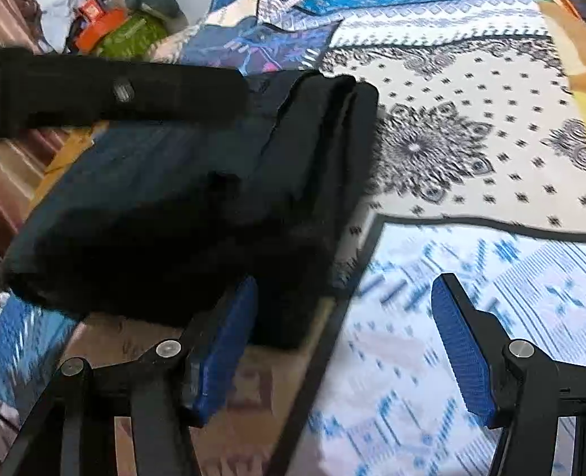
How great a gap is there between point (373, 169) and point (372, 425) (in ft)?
0.500

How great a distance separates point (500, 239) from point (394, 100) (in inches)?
6.10

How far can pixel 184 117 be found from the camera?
0.090 m

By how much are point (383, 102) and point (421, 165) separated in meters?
0.085

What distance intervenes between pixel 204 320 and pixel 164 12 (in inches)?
74.64

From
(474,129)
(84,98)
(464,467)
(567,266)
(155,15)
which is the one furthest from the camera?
(155,15)

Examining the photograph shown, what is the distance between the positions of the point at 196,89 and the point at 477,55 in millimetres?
260

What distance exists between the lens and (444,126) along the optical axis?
0.215m

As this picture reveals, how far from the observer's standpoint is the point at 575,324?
0.366ft

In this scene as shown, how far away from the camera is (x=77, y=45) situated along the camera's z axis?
1.253m

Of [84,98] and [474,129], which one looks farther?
[474,129]

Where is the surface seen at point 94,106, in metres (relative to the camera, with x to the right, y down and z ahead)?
(-0.050, -0.030, 0.072)

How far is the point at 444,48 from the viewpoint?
0.261m

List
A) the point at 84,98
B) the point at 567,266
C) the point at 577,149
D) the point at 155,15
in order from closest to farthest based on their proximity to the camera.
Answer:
the point at 84,98 < the point at 567,266 < the point at 577,149 < the point at 155,15

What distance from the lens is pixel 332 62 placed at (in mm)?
308

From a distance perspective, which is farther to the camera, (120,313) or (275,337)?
(120,313)

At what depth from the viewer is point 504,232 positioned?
147 millimetres

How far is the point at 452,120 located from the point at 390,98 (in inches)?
2.40

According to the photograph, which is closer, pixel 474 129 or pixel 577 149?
pixel 577 149

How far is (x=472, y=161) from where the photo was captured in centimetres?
18.6

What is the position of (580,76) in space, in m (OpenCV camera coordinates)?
(0.221, -0.121, 0.180)

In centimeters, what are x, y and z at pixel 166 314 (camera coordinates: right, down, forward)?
(-5.8, 3.5, 14.8)

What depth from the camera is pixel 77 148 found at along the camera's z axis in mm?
765
